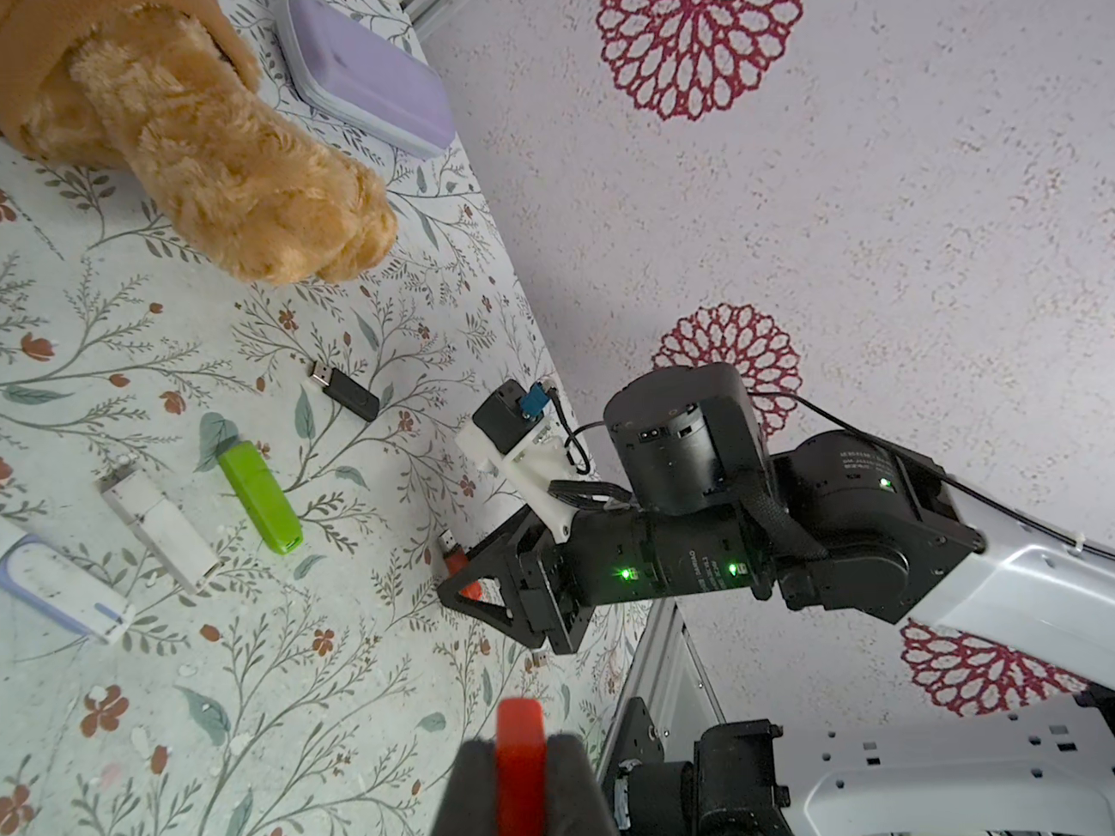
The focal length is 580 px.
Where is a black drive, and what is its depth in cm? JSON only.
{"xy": [342, 390], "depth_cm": 38.6}
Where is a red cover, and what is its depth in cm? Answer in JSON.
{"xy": [521, 788], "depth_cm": 8.1}
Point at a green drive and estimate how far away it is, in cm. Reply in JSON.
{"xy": [259, 496], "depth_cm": 30.7}
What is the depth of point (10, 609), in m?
0.215
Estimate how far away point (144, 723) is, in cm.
23.9
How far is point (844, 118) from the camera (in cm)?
59.4
